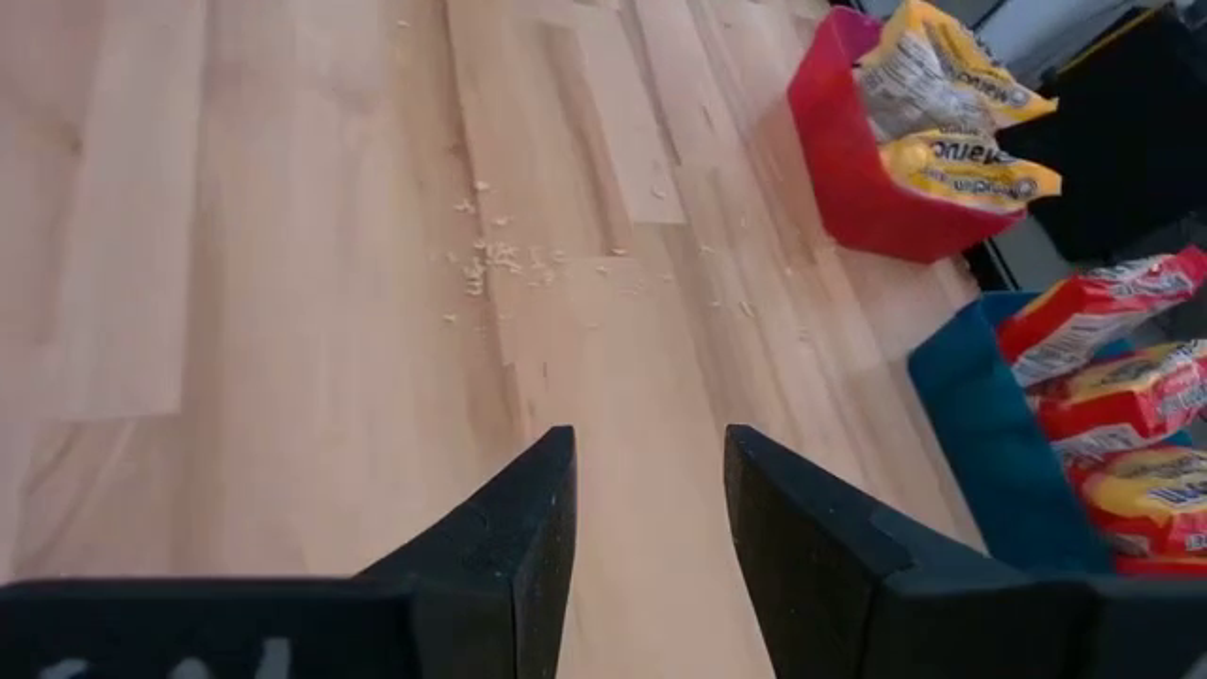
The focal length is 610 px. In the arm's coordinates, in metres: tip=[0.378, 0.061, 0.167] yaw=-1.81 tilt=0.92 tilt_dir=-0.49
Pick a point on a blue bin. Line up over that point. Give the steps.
Blue bin: at (1038, 530)
Spot straight below the gripper: (490, 587)
Offset right in the picture ≈ 0.290 m
Offset up in the picture ≈ 0.039 m
Picture right, in the arm's axes = (cos(yaw), sin(yaw)) = (cos(-1.81), sin(-1.81)) = (-0.237, -0.972)
Picture up, in the arm's axes = (-sin(yaw), cos(yaw)) = (0.972, -0.237)
Move = offset right × picture right + offset up × picture up = 0.290 × (-0.237, -0.972) + 0.039 × (0.972, -0.237) = (-0.031, -0.291) m
Goal = tip + move = (0.378, 0.061) + (-0.031, -0.291) = (0.347, -0.230) m
Length of the move = √((-0.031)² + (-0.291)²) = 0.293 m
Lined up before moving (within 0.02 m)? 0.293 ≥ 0.02, so no
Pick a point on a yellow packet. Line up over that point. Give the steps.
Yellow packet: at (953, 166)
Spot straight below the gripper: (490, 587)
Offset right in the picture ≈ 0.265 m
Offset up in the picture ≈ 0.260 m
Picture right, in the arm's axes = (cos(yaw), sin(yaw)) = (cos(-1.81), sin(-1.81)) = (-0.237, -0.972)
Picture up, in the arm's axes = (-sin(yaw), cos(yaw)) = (0.972, -0.237)
Move = offset right × picture right + offset up × picture up = 0.265 × (-0.237, -0.972) + 0.260 × (0.972, -0.237) = (0.190, -0.319) m
Goal = tip + move = (0.378, 0.061) + (0.190, -0.319) = (0.568, -0.258) m
Length of the move = √(0.190² + (-0.319)²) = 0.371 m
Lined up before moving (within 0.02 m)? 0.371 ≥ 0.02, so no
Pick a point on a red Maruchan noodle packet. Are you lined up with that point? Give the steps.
Red Maruchan noodle packet: at (1096, 304)
Spot straight below the gripper: (490, 587)
Offset right in the picture ≈ 0.277 m
Offset up in the picture ≈ 0.132 m
Picture right, in the arm's axes = (cos(yaw), sin(yaw)) = (cos(-1.81), sin(-1.81)) = (-0.237, -0.972)
Picture up, in the arm's axes = (-sin(yaw), cos(yaw)) = (0.972, -0.237)
Move = offset right × picture right + offset up × picture up = 0.277 × (-0.237, -0.972) + 0.132 × (0.972, -0.237) = (0.063, -0.301) m
Goal = tip + move = (0.378, 0.061) + (0.063, -0.301) = (0.441, -0.240) m
Length of the move = √(0.063² + (-0.301)²) = 0.308 m
Lined up (within 0.02 m)? 0.308 ≥ 0.02, so no
